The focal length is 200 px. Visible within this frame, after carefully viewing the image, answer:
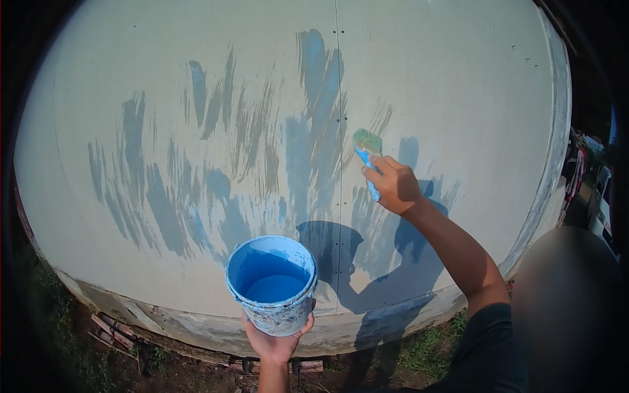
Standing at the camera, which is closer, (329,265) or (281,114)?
(281,114)

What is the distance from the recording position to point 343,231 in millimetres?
580

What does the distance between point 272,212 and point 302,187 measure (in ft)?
0.35

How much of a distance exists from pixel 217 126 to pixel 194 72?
0.498 feet

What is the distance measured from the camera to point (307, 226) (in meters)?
0.56

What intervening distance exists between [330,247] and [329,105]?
40.4 cm

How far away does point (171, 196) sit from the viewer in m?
0.47

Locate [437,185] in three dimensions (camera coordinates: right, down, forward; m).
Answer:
(0.359, -0.053, 0.533)

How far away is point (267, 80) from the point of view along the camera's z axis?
0.36 meters

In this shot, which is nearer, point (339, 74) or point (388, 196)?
point (388, 196)

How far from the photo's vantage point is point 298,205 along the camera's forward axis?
1.706 ft

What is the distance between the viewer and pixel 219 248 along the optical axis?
1.884 feet

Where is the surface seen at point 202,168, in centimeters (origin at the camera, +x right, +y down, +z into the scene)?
(-29.2, -8.6, 44.0)

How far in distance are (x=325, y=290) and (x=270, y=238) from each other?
17.47 inches

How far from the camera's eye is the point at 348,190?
0.51 metres

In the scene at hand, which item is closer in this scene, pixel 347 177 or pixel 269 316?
pixel 269 316

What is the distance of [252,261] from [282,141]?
10.68 inches

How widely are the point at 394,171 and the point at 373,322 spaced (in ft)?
3.02

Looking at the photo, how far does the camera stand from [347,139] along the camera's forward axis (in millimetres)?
447

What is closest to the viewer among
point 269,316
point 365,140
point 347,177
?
point 269,316

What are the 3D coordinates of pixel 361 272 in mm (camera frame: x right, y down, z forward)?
(153, 250, 683)

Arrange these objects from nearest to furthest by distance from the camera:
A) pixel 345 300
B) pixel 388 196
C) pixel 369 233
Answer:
1. pixel 388 196
2. pixel 369 233
3. pixel 345 300

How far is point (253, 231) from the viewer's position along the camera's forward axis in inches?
21.61
